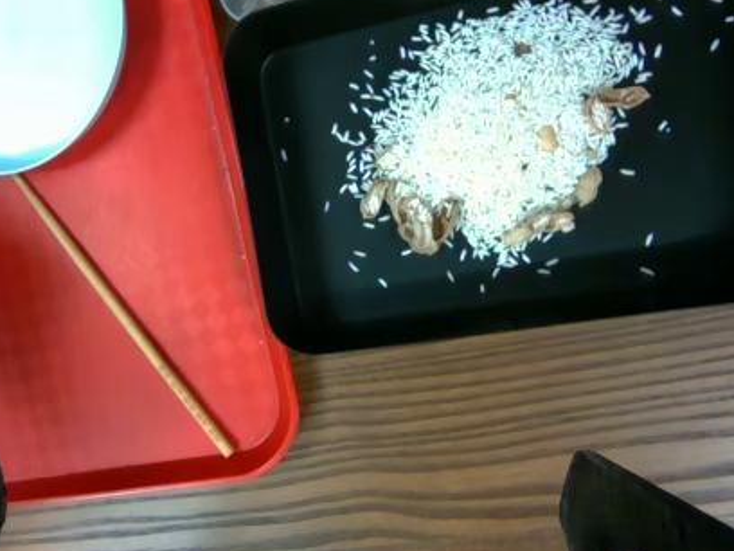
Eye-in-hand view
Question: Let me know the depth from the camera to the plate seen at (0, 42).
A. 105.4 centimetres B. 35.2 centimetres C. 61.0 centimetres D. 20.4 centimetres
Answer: B

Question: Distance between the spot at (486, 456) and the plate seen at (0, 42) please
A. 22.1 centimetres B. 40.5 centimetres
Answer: B

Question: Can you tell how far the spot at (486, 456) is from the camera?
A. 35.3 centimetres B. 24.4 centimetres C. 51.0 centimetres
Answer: A

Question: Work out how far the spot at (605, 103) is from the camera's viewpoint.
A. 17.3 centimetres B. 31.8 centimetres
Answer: B

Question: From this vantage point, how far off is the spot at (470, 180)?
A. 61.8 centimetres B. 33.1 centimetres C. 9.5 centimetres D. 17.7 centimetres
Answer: B

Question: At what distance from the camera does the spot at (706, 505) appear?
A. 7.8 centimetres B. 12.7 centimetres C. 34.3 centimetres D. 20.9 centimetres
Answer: C

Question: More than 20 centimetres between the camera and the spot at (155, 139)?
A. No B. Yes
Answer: B

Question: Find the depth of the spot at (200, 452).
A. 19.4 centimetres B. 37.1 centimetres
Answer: B

